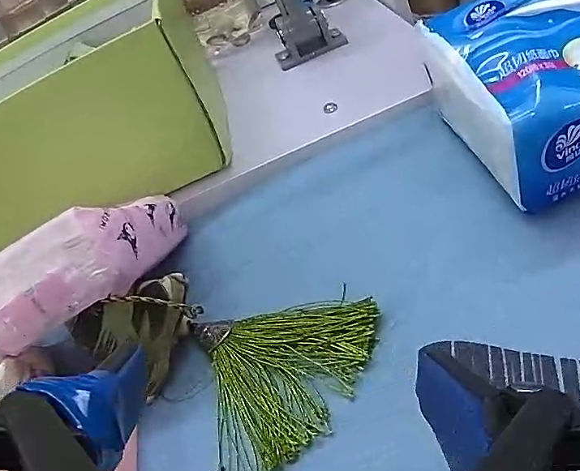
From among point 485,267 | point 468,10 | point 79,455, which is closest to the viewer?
point 79,455

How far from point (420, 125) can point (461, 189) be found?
5.6cm

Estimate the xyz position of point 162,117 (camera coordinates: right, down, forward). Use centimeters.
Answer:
(-6.4, -5.9, 29.5)

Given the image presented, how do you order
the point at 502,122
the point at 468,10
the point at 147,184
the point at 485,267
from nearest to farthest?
1. the point at 502,122
2. the point at 485,267
3. the point at 468,10
4. the point at 147,184

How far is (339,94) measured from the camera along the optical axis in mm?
340

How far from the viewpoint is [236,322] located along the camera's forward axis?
0.25 m

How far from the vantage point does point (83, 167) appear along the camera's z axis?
11.92 inches

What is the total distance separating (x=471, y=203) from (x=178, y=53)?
15.7cm

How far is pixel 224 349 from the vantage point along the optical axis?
24.3 cm

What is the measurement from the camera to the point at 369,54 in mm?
363

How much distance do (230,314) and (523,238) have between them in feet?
0.42

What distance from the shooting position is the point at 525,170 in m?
0.21

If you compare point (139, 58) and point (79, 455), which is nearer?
point (79, 455)

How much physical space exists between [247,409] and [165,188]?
14.4cm

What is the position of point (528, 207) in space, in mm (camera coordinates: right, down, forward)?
(95, -11, 228)

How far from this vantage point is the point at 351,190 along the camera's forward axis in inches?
11.40

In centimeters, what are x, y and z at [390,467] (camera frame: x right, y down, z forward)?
(3.2, 7.5, 18.4)

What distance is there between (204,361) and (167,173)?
113 millimetres

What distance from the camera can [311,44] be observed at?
384 millimetres

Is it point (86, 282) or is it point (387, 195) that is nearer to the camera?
point (86, 282)

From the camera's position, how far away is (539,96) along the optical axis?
0.661 ft

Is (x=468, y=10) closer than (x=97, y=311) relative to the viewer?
No

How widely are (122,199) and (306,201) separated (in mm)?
101
